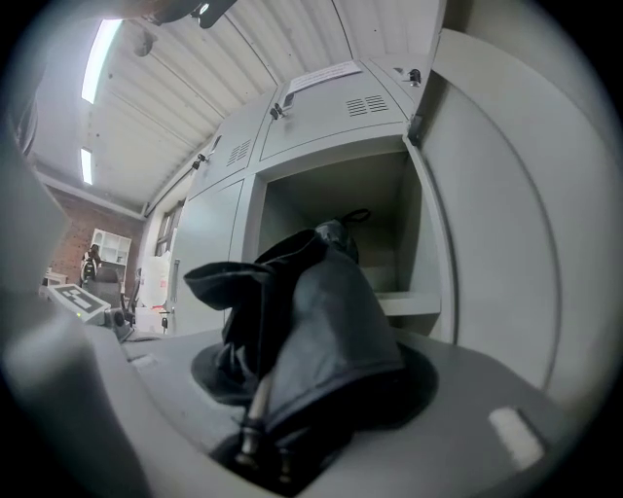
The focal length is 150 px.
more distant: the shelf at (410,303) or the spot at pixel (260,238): The spot at pixel (260,238).
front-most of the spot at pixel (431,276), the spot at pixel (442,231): The spot at pixel (442,231).
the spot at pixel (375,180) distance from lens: 10.7 inches.
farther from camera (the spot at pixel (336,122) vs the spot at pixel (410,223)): The spot at pixel (410,223).
